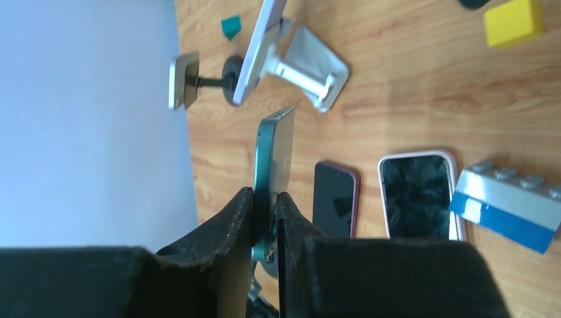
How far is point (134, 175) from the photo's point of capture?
2.545ft

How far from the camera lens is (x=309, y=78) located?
34.1cm

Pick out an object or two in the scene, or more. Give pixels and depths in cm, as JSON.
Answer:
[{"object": "phone", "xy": [275, 153], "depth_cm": 13.6}]

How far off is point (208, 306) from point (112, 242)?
843 millimetres

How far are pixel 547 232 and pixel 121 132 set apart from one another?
32.09 inches

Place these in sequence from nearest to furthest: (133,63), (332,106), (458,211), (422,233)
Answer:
(458,211) → (422,233) → (332,106) → (133,63)

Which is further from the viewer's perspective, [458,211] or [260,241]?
[458,211]

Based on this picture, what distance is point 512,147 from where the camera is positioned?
0.228 metres

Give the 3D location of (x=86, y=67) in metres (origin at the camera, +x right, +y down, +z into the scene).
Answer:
(-0.467, -0.220, 0.690)

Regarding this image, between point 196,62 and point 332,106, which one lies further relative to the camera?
point 196,62

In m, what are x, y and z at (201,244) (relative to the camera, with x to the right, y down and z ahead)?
(-0.021, 0.023, 0.077)

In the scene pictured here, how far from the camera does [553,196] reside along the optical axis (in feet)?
0.631

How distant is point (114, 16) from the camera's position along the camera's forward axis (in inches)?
28.10

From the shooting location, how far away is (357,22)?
0.324 m

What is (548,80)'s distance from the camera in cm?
20.7

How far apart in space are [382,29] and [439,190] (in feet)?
0.561

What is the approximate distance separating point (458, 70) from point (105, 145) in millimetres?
764

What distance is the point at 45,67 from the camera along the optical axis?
0.644 m
